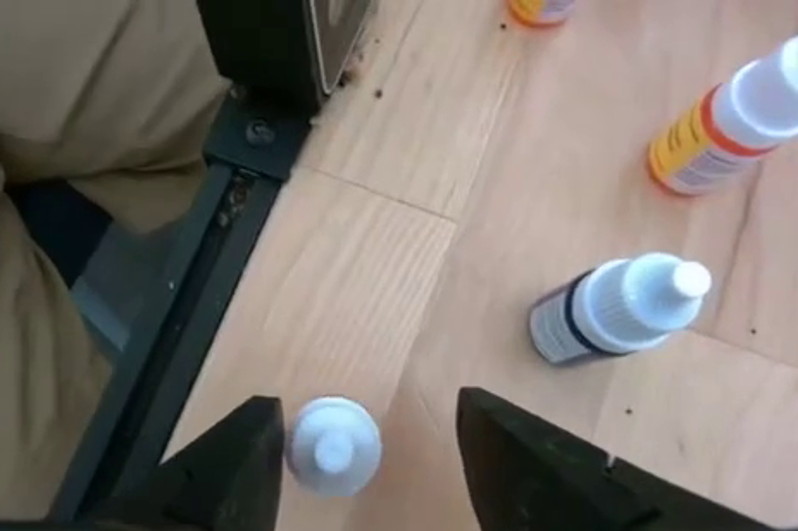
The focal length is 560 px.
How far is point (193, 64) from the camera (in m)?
0.403
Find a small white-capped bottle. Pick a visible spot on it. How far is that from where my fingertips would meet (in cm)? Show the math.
Where the fingertips would meet: at (372, 407), depth ≈ 10.9 cm
Small white-capped bottle: at (609, 318), depth ≈ 10.3 cm
Ahead = object depth - fingertip depth = 10.3 - 10.9 = -0.6 cm
Right of the fingertips ≈ 4.4 cm
Down from the fingertips ≈ -1.8 cm
Total distance = √(ahead² + right² + down²) = √((-0.6)² + 4.4² + (-1.8)²) = 4.8 cm
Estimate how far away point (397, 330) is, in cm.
13.6
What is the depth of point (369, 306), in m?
0.137
